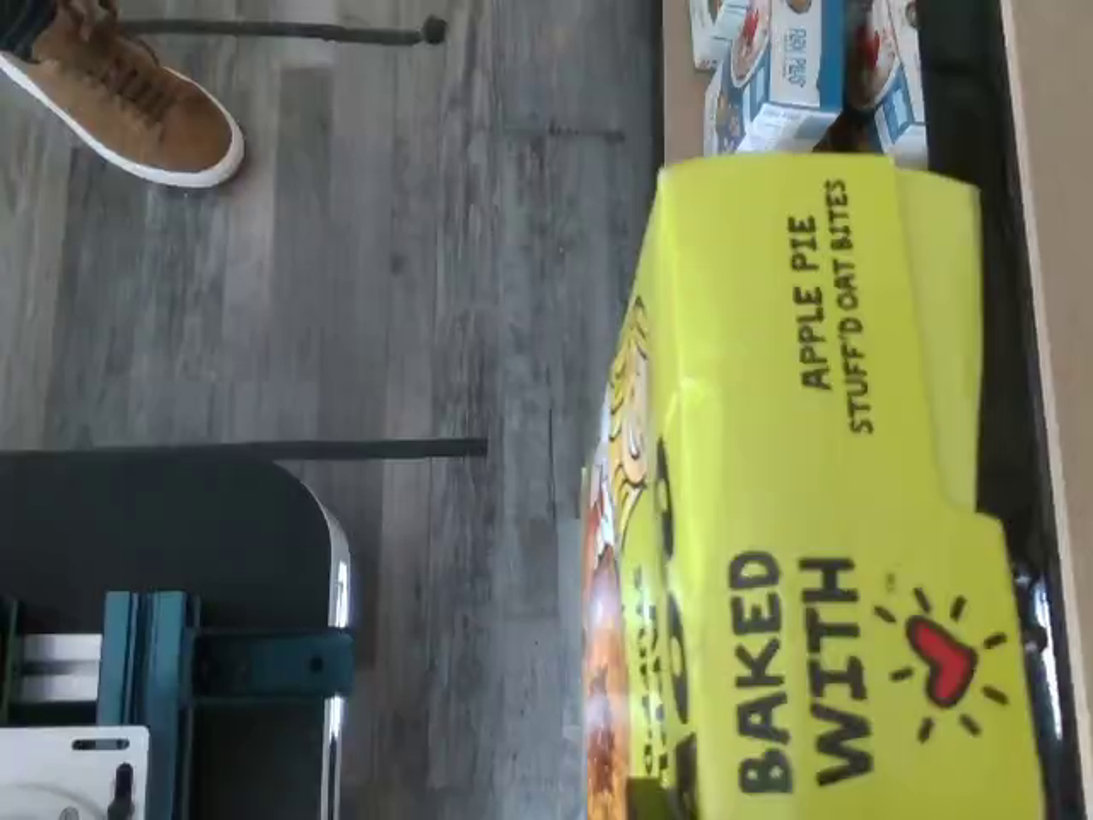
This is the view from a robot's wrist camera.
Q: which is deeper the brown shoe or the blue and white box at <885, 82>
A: The brown shoe.
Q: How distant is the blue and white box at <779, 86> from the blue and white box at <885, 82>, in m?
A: 0.091 m.
